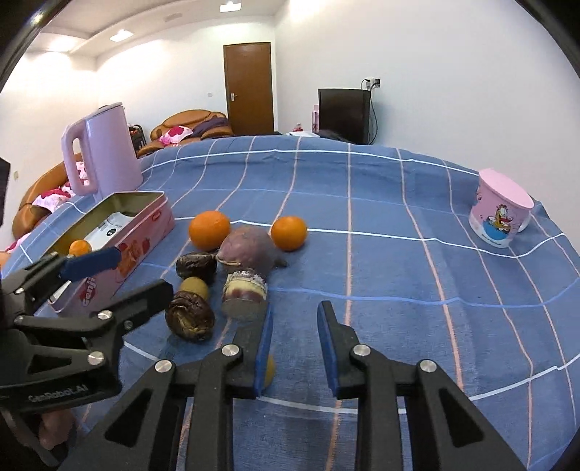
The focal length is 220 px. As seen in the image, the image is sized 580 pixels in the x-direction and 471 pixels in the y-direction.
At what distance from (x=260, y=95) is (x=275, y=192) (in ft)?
13.983

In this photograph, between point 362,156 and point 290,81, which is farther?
point 290,81

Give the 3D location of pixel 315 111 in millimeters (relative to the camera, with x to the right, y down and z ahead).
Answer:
(268, -1312, 2093)

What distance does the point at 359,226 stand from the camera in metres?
0.256

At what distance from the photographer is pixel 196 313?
0.134 metres

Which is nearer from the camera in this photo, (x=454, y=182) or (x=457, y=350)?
(x=457, y=350)

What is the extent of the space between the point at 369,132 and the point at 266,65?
3268 mm

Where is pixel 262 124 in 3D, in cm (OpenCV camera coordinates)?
(-53.3, -218.4, 399.7)

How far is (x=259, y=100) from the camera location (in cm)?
369.5

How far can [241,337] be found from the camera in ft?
0.276

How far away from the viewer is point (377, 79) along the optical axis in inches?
48.41

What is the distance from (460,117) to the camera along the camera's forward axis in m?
0.738

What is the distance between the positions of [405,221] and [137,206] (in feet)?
1.262

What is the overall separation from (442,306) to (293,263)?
14.4 centimetres

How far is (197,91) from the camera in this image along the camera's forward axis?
318.1 cm

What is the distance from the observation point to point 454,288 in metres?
0.164

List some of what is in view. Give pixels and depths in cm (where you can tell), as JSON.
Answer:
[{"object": "small yellow fruit", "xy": [269, 370]}, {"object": "wrinkled dark fruit", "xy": [190, 319], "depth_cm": 13.0}, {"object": "blue cloth", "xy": [399, 290], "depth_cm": 17.3}, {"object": "pink tin", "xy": [145, 221], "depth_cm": 21.7}]

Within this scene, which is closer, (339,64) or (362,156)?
(362,156)
